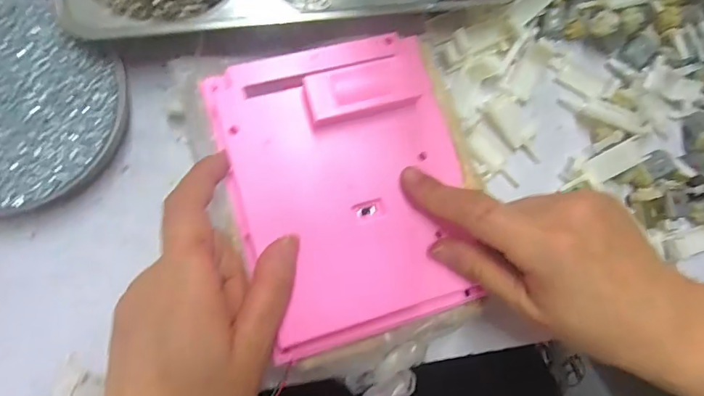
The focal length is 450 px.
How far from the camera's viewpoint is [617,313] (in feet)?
0.658

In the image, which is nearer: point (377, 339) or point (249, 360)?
point (249, 360)

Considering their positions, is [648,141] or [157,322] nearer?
[157,322]

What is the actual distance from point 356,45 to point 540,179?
0.166m

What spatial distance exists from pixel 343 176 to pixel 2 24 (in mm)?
217

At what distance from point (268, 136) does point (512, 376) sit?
0.309 meters

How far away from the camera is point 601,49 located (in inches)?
13.40

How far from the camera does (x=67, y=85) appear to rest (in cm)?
26.3

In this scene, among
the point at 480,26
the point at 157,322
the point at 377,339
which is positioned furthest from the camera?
the point at 480,26

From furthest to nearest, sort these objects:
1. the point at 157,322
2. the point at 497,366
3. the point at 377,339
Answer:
1. the point at 497,366
2. the point at 377,339
3. the point at 157,322

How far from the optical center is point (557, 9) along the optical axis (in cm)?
32.1

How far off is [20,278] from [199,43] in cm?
17.9

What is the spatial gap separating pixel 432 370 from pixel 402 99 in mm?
266

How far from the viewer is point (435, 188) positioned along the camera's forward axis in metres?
0.235

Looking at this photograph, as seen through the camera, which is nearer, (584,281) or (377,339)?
(584,281)

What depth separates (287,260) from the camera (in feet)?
0.734

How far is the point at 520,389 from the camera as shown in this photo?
1.286 feet

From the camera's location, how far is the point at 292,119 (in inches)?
9.57

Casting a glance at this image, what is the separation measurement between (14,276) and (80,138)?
0.090 metres

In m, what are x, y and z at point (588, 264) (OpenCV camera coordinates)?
(0.104, 0.029, 0.197)

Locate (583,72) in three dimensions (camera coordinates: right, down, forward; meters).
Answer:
(0.175, -0.095, 0.340)

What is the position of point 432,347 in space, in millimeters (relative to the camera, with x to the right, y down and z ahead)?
(54, 100, 301)

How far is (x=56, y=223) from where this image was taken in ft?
0.896
